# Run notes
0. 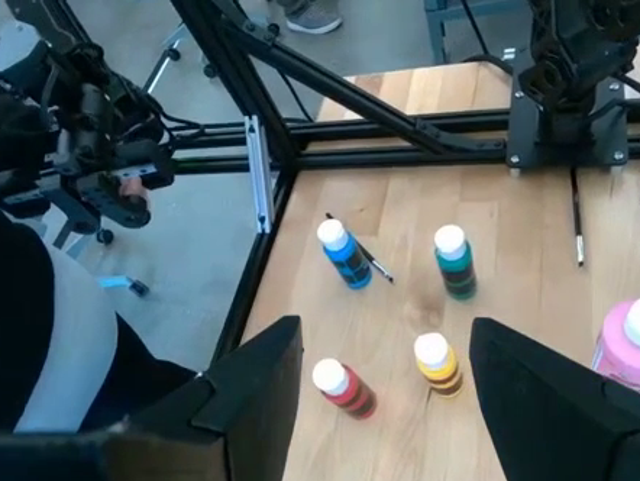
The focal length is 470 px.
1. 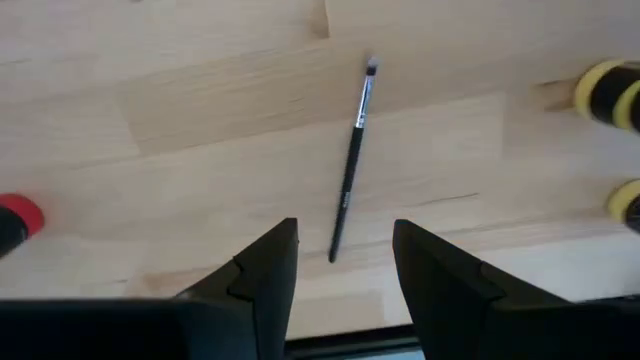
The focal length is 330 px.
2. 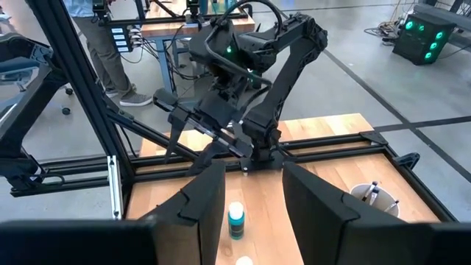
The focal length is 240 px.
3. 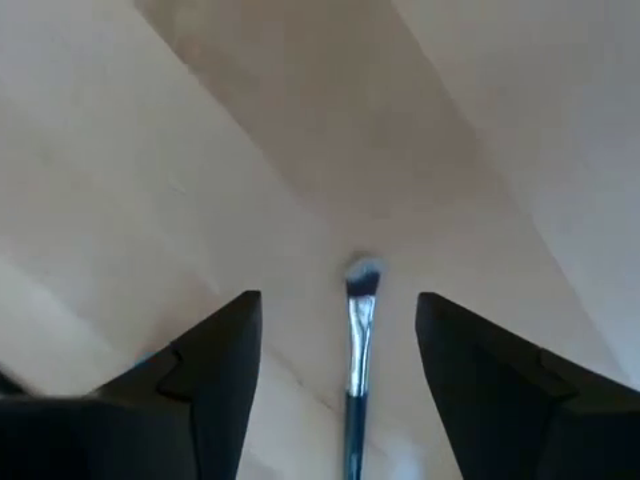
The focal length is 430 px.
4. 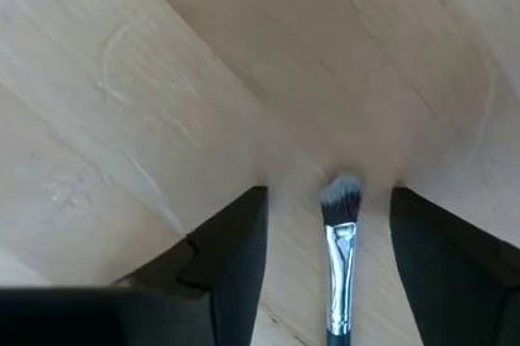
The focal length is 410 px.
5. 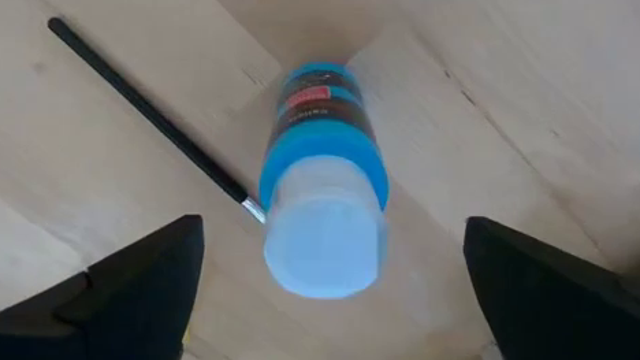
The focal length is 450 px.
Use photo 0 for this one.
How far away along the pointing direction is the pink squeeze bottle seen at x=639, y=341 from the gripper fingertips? Estimated 15.8 centimetres.
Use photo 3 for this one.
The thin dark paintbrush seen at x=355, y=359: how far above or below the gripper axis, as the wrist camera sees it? Jog 3.7 centimetres down.
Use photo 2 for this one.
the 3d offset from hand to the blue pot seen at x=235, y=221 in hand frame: Approximately 0.8 centimetres to the left, 27.8 centimetres down and 28.0 centimetres forward.
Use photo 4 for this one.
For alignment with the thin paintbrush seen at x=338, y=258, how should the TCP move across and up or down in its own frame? 0.2 centimetres to the right and 1.7 centimetres down to line up with the thin paintbrush seen at x=338, y=258.
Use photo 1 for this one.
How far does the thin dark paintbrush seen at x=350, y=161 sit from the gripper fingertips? It's 10.4 centimetres.
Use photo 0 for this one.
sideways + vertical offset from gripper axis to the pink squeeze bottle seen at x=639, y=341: That's 17.1 centimetres to the right and 9.5 centimetres down.
